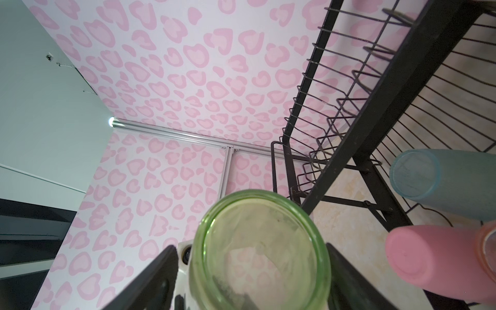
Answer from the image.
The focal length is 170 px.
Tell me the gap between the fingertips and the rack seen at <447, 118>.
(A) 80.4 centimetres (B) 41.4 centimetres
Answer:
B
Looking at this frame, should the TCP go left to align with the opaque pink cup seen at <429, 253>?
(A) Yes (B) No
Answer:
B
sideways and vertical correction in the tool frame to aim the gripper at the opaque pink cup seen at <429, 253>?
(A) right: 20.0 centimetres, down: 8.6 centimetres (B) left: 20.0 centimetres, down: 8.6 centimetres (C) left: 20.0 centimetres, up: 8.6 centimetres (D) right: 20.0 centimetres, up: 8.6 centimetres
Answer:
A
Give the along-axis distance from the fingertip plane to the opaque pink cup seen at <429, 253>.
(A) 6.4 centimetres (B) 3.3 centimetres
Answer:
A
